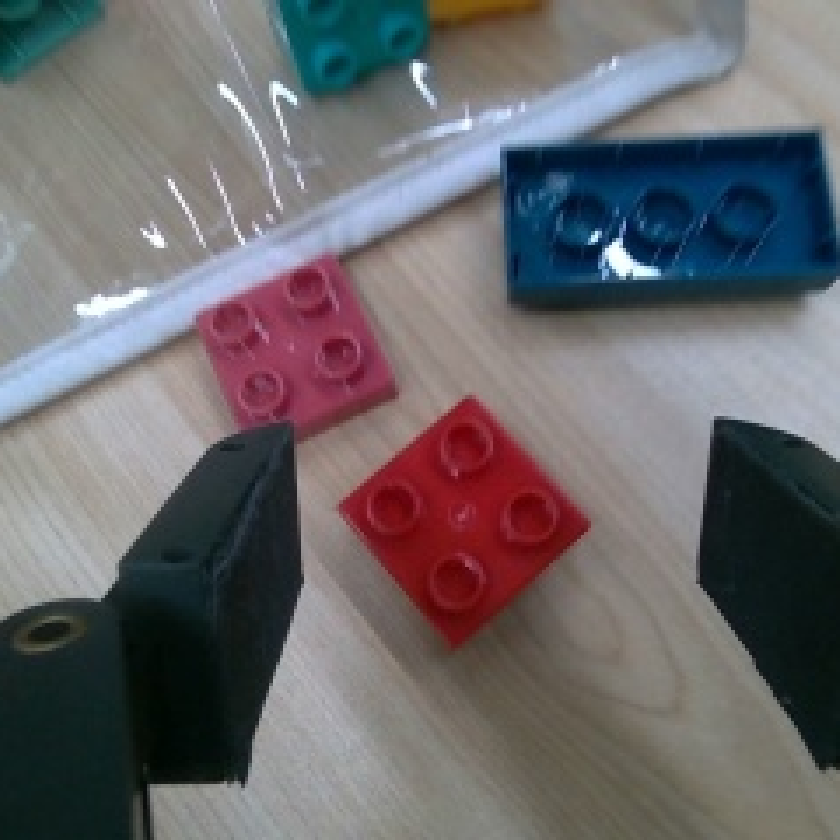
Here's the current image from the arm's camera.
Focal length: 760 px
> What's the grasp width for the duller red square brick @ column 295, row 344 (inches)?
Approx. 1.2 inches
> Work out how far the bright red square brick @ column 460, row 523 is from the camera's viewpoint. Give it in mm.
Approx. 129 millimeters
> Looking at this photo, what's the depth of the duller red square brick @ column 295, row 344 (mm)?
Approx. 149 millimeters
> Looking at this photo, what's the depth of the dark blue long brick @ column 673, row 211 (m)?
Approx. 0.151 meters
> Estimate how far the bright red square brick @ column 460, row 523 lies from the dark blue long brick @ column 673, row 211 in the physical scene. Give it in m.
Approx. 0.076 meters
